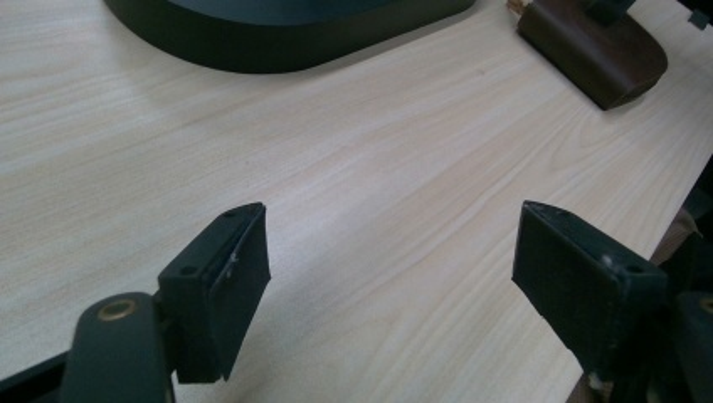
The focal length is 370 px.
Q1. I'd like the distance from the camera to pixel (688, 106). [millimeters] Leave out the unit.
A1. 311

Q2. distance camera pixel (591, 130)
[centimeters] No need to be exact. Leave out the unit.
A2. 25

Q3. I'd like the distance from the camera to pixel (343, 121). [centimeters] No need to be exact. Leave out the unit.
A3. 19

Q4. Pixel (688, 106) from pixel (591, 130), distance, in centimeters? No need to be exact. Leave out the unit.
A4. 14

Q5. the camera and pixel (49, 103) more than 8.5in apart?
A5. nope

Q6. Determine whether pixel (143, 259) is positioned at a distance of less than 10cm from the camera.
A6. nope

